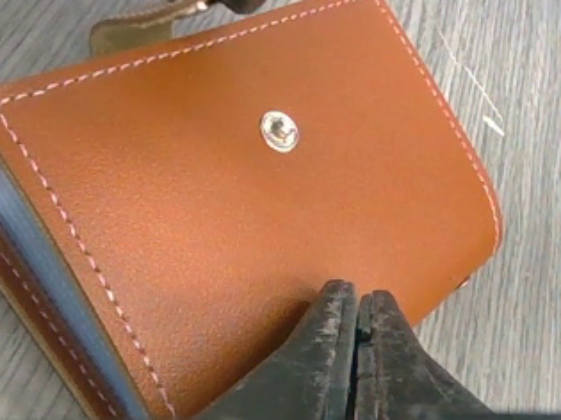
### How far away from the viewer does pixel (73,216) sit?
Approximately 12.7 centimetres.

### Is pixel (18,280) or is pixel (483,317) the farther one from the camera?
Pixel (483,317).

### How much distance separates the camera from pixel (129,395)?
Approximately 12.8 centimetres.

### Which lies at a shorter distance from the camera: pixel (227,40) or pixel (556,308)?
Pixel (227,40).

